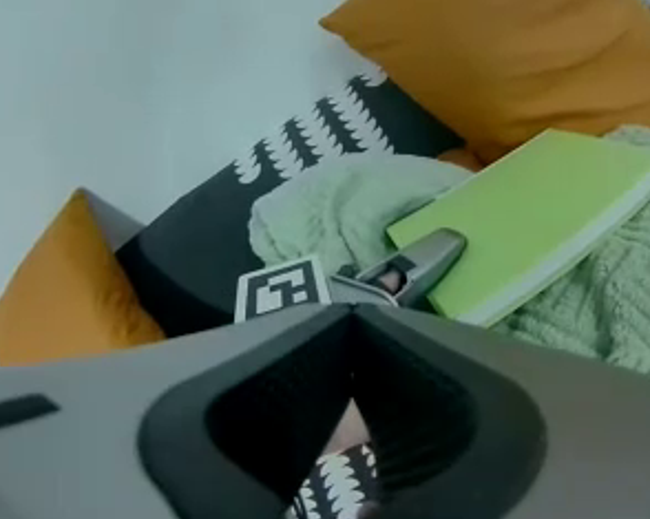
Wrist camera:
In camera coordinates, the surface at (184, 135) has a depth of 54.6 cm.
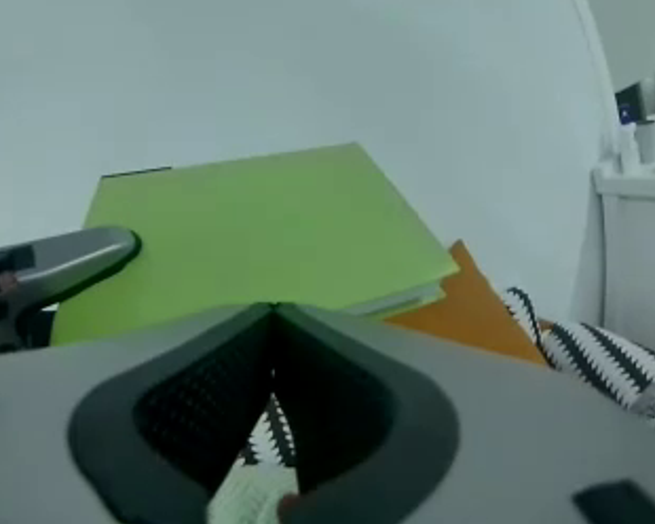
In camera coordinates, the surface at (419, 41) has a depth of 54.5 cm.
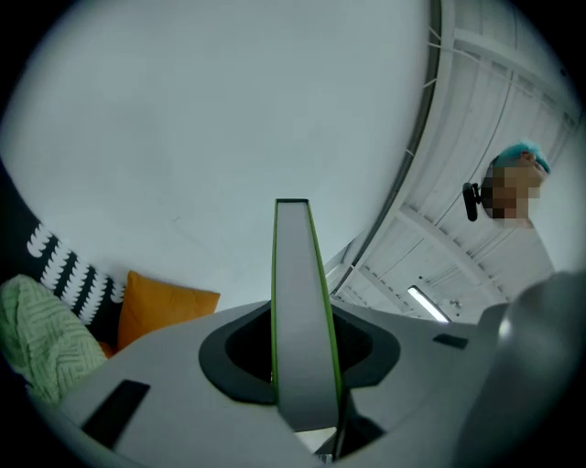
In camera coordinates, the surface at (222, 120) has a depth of 22.8 cm.
